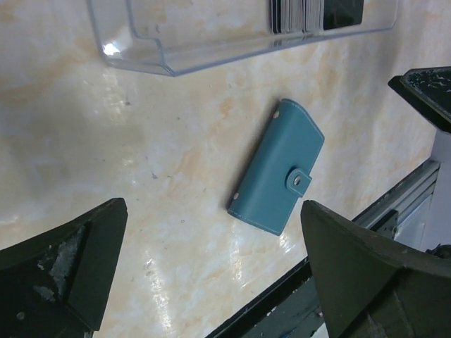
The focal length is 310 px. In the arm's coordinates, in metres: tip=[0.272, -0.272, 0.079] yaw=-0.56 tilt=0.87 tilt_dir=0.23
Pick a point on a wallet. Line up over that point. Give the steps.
Wallet: at (275, 179)
Where the gripper would land: (147, 176)
Offset right in the image: about 0.108 m
Offset up in the image: about -0.021 m
Image right, in the arm's axes = (cos(yaw), sin(yaw)) = (cos(-0.56), sin(-0.56)) = (0.847, -0.531)
Image up, in the arm's axes = (-sin(yaw), cos(yaw)) = (0.531, 0.847)
Move = offset right * image right + offset up * image up = 0.108 * (0.847, -0.531) + (-0.021) * (0.531, 0.847) = (0.080, -0.075) m
Target = tip + move = (0.272, -0.272) + (0.080, -0.075) = (0.352, -0.347) m
Length of the move = sqrt(0.080^2 + (-0.075)^2) = 0.110 m
Already lined up (within 0.02 m)? 0.110 >= 0.02, so no
